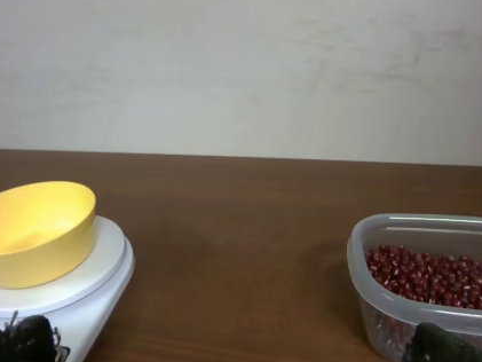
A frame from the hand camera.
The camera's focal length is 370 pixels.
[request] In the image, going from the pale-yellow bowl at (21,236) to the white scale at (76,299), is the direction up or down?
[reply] Down.
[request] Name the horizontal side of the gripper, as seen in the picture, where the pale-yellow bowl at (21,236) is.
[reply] Left.
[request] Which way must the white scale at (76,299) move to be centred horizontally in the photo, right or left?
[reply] Right.
